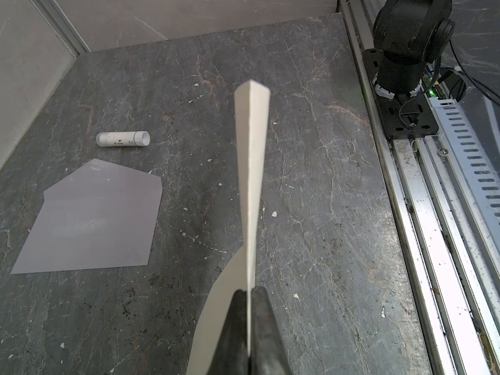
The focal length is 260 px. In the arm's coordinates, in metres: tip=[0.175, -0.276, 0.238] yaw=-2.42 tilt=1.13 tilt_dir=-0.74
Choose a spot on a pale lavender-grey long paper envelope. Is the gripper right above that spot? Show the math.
Pale lavender-grey long paper envelope: pixel (94, 223)
Spot straight below the gripper: (298, 349)
Gap right in the picture ≈ -0.294 m
Gap up in the picture ≈ 0.158 m
Picture right, in the arm's axes = (cos(yaw), sin(yaw)) = (cos(-2.42), sin(-2.42)) = (-0.751, -0.661)
Picture up, in the arm's axes = (-sin(yaw), cos(yaw)) = (0.661, -0.751)
Move = gap right · picture right + gap up · picture up = -0.294 · (-0.751, -0.661) + 0.158 · (0.661, -0.751) = (0.325, 0.076) m
Target = tip + move = (0.175, -0.276) + (0.325, 0.076) = (0.500, -0.200) m
Length of the move = √(0.325² + 0.076²) = 0.334 m
Lined up (within 0.02 m)? 0.334 ≥ 0.02, so no
